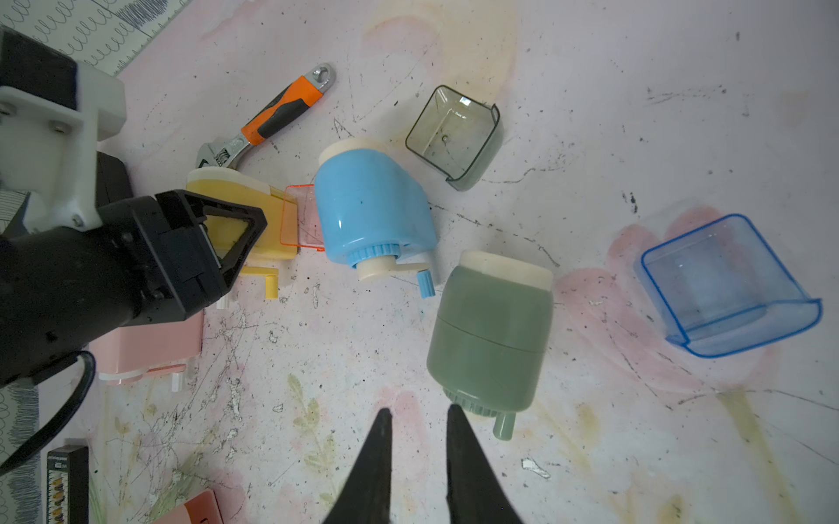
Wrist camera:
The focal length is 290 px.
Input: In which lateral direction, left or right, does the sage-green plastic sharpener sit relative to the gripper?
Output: right
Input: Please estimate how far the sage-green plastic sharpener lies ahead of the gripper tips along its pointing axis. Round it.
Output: 4 centimetres
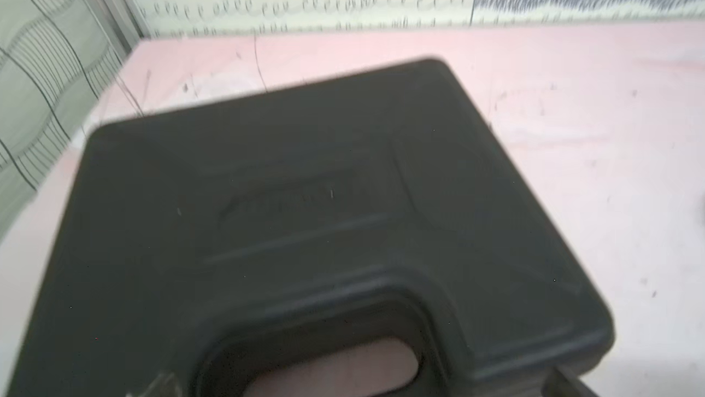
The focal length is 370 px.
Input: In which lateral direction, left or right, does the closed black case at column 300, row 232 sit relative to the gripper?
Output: left
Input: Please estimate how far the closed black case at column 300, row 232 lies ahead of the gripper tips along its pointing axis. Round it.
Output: 8 centimetres
